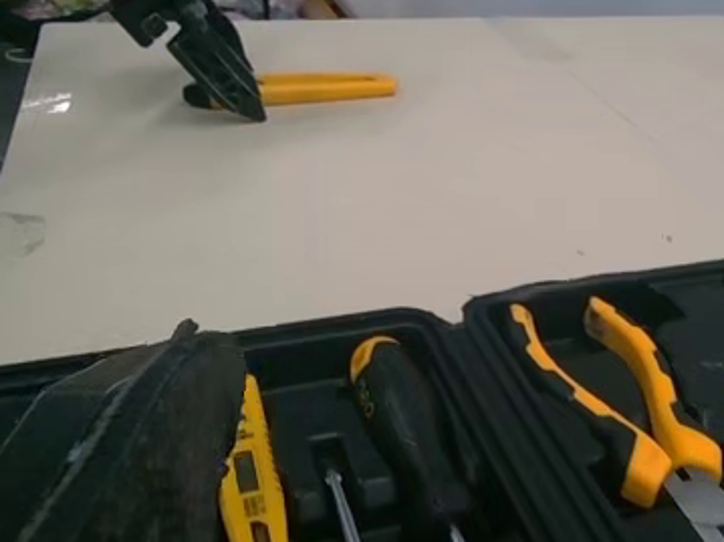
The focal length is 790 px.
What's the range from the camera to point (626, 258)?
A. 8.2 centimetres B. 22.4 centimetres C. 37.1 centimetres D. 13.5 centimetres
C
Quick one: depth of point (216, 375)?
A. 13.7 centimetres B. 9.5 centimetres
B
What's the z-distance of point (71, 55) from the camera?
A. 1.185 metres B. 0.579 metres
B
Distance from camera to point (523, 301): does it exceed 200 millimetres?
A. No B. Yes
B
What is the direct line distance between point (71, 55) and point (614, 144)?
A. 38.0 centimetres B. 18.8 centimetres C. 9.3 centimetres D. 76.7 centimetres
A
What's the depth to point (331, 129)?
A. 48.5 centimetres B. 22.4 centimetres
A
